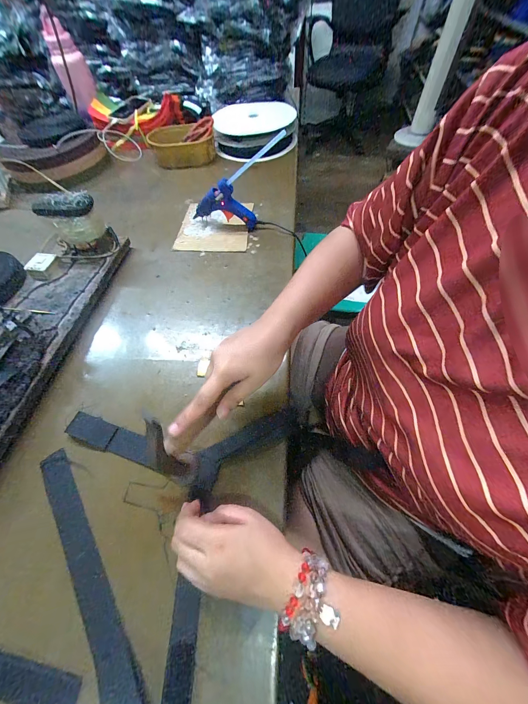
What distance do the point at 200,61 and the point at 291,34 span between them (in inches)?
11.26

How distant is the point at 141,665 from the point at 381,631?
21.5 cm

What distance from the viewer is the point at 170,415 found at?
13.85 inches

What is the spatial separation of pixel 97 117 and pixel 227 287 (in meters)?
0.727

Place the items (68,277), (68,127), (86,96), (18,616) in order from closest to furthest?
1. (18,616)
2. (68,277)
3. (68,127)
4. (86,96)

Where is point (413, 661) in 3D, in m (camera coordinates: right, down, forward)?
(0.113, 0.236, 0.203)

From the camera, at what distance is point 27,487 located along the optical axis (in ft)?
1.000

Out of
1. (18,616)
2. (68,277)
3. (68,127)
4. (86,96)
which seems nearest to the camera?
(18,616)

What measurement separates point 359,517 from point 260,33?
1.148 meters

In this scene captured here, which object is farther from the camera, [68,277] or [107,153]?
[107,153]

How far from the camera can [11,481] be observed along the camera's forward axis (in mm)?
302

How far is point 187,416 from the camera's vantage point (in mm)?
248

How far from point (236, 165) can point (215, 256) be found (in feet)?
1.315

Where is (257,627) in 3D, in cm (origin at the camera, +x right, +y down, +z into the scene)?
(-0.8, 26.4, 24.7)

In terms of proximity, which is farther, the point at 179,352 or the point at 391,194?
the point at 179,352

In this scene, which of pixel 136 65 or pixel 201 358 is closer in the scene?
pixel 201 358

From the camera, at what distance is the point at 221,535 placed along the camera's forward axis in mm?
239

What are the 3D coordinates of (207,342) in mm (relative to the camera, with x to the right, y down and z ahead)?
(-93, -15, 414)

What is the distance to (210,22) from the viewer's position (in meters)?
0.686

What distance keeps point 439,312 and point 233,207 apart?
46.0 centimetres

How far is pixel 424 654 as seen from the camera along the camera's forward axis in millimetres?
204

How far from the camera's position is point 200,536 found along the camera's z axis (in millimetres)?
234

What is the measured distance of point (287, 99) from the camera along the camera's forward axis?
3.151ft
